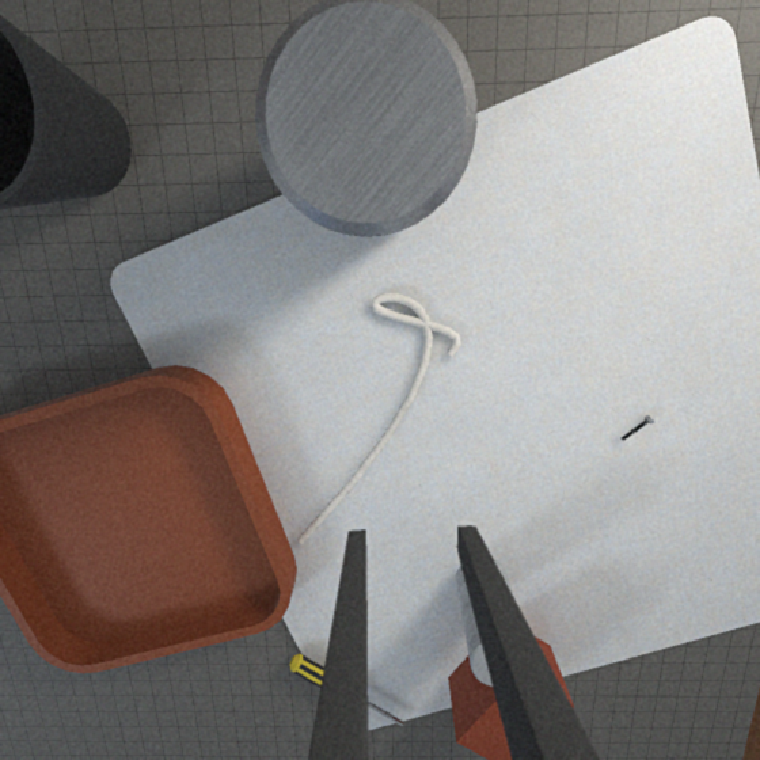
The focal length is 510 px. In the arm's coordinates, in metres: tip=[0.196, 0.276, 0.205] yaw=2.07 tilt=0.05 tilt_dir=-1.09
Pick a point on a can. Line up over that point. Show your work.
Can: at (367, 114)
Where the gripper would land: (400, 379)
Error right in the picture: about -0.010 m
Error up in the picture: about 0.115 m
Picture right, in the arm's axes = (cos(yaw), sin(yaw)) = (cos(2.07), sin(2.07)) = (-0.479, 0.878)
Picture up, in the arm's axes = (-sin(yaw), cos(yaw)) = (-0.878, -0.479)
Move = error right * picture right + error up * picture up = -0.010 * (-0.479, 0.878) + 0.115 * (-0.878, -0.479) = (-0.096, -0.064) m
Goal = tip + move = (0.196, 0.276) + (-0.096, -0.064) = (0.100, 0.212) m
Length of the move = sqrt((-0.096)^2 + (-0.064)^2) = 0.115 m
Lined up to begin with (within 0.02 m)? 0.115 >= 0.02, so no
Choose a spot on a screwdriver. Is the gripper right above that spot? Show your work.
Screwdriver: at (315, 676)
Where the gripper would land: (400, 379)
Error right in the picture: about -0.061 m
Error up in the picture: about -0.205 m
Picture right, in the arm's axes = (cos(yaw), sin(yaw)) = (cos(2.07), sin(2.07)) = (-0.479, 0.878)
Picture up, in the arm's axes = (-sin(yaw), cos(yaw)) = (-0.878, -0.479)
Move = error right * picture right + error up * picture up = -0.061 * (-0.479, 0.878) + (-0.205) * (-0.878, -0.479) = (0.209, 0.045) m
Goal = tip + move = (0.196, 0.276) + (0.209, 0.045) = (0.405, 0.321) m
Length of the move = sqrt(0.209^2 + 0.045^2) = 0.214 m
Lined up (within 0.02 m)? 0.214 >= 0.02, so no
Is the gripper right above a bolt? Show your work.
Bolt: at (638, 428)
Where the gripper would land: (400, 379)
Error right in the picture: about 0.138 m
Error up in the picture: about -0.031 m
Picture right, in the arm's axes = (cos(yaw), sin(yaw)) = (cos(2.07), sin(2.07)) = (-0.479, 0.878)
Picture up, in the arm's axes = (-sin(yaw), cos(yaw)) = (-0.878, -0.479)
Move = error right * picture right + error up * picture up = 0.138 * (-0.479, 0.878) + (-0.031) * (-0.878, -0.479) = (-0.039, 0.136) m
Goal = tip + move = (0.196, 0.276) + (-0.039, 0.136) = (0.157, 0.412) m
Length of the move = sqrt((-0.039)^2 + 0.136^2) = 0.141 m
Lined up (within 0.02 m)? 0.141 >= 0.02, so no
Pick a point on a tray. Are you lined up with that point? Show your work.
Tray: at (137, 523)
Where the gripper would land: (400, 379)
Error right in the picture: about -0.169 m
Error up in the picture: about -0.090 m
Picture right, in the arm's axes = (cos(yaw), sin(yaw)) = (cos(2.07), sin(2.07)) = (-0.479, 0.878)
Picture up, in the arm's axes = (-sin(yaw), cos(yaw)) = (-0.878, -0.479)
Move = error right * picture right + error up * picture up = -0.169 * (-0.479, 0.878) + (-0.090) * (-0.878, -0.479) = (0.160, -0.105) m
Goal = tip + move = (0.196, 0.276) + (0.160, -0.105) = (0.356, 0.171) m
Length of the move = sqrt(0.160^2 + (-0.105)^2) = 0.191 m
Lined up (within 0.02 m)? 0.191 >= 0.02, so no
